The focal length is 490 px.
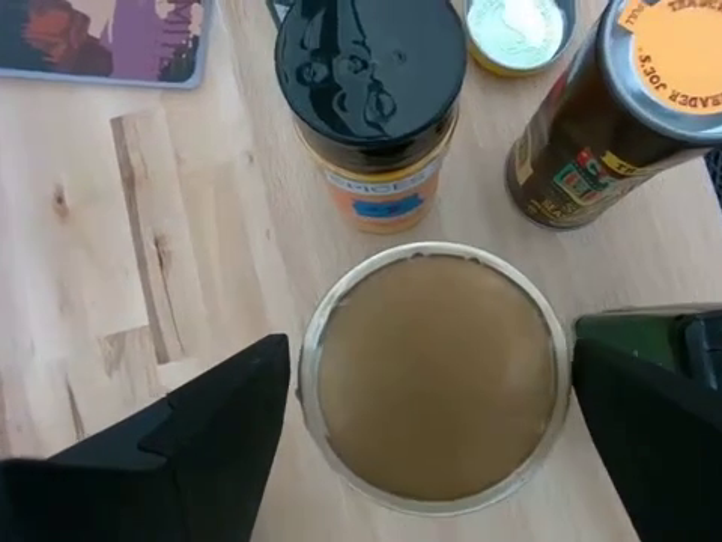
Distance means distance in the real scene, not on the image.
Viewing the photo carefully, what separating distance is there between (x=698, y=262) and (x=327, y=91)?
18.7 cm

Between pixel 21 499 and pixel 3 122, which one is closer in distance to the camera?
pixel 21 499

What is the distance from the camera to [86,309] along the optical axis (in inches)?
14.95

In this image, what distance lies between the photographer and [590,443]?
0.201 meters

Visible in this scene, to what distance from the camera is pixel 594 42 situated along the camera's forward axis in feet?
0.386

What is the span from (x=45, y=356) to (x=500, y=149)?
14.26 inches

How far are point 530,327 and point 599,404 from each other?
2.0 cm

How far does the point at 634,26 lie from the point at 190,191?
1.088 ft

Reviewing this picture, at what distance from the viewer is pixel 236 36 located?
391 millimetres

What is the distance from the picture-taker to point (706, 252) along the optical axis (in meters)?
0.205

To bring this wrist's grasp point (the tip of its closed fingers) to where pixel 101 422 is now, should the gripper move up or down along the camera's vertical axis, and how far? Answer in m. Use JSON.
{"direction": "down", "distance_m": 0.093}

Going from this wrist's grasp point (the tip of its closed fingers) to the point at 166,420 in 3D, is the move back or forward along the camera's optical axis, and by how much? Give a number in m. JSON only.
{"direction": "back", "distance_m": 0.041}

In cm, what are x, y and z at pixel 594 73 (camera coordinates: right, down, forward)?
(5.9, -5.0, 11.9)

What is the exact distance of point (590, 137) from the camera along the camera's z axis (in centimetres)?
13.4

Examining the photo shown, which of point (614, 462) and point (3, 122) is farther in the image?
point (3, 122)

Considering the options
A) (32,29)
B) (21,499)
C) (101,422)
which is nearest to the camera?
(21,499)

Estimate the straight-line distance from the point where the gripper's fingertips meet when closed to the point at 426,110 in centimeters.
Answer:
5.6

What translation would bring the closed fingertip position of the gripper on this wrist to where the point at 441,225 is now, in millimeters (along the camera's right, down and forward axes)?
(19, -40, 107)

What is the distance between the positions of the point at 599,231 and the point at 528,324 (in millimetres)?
136

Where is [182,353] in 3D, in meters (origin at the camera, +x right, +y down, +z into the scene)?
(-0.133, 0.061, 0.370)

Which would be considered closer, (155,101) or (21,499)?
(21,499)

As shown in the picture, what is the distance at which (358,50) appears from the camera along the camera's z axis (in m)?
0.110

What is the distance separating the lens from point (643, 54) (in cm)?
11.5

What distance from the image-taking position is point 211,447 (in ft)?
0.228

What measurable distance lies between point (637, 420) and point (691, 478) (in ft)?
0.043

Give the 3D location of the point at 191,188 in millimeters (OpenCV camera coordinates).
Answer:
(-129, -63, 382)

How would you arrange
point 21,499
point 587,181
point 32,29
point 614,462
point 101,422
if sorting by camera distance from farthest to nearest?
1. point 32,29
2. point 101,422
3. point 587,181
4. point 614,462
5. point 21,499
